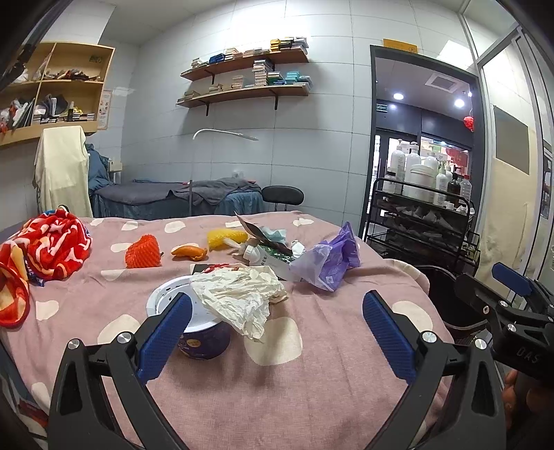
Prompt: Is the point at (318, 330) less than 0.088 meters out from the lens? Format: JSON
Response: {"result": false}

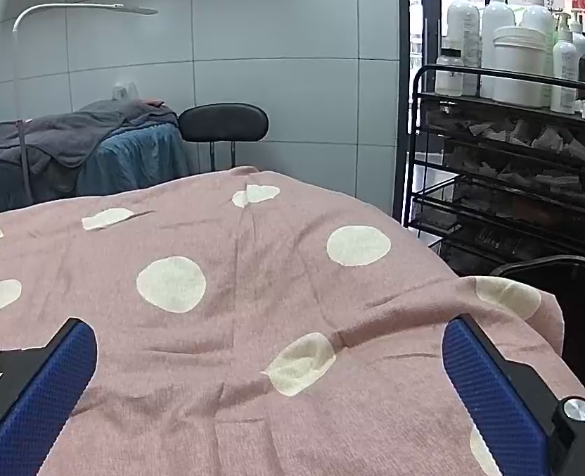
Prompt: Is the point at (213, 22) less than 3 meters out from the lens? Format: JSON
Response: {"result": true}

